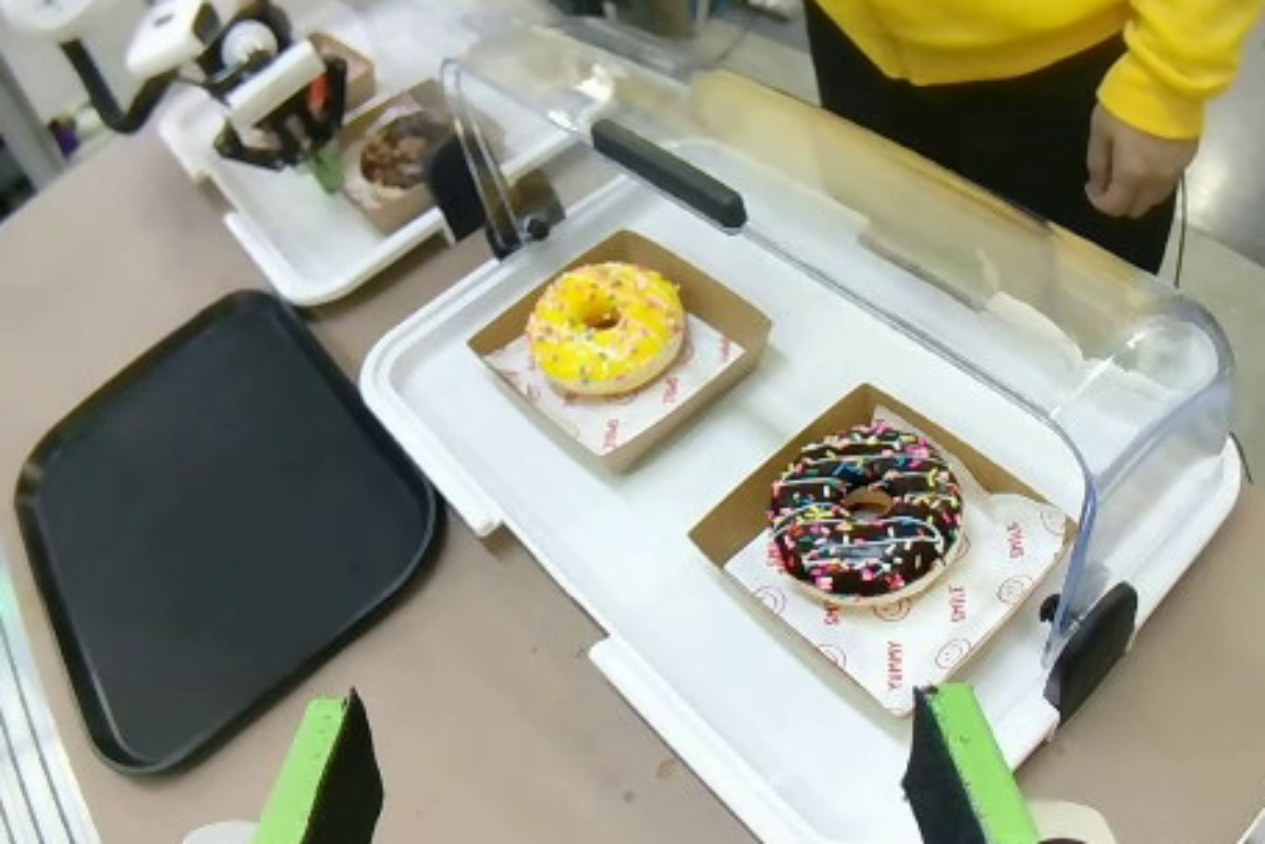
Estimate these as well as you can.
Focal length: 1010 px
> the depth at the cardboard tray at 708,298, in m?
Around 0.596 meters.
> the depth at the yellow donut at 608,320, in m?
Around 0.584 meters.
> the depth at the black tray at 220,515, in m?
Around 0.596 meters.
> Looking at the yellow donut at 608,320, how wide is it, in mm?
The yellow donut at 608,320: about 88 millimeters.
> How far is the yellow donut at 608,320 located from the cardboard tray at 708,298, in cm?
About 6.1 centimeters, straight-line.
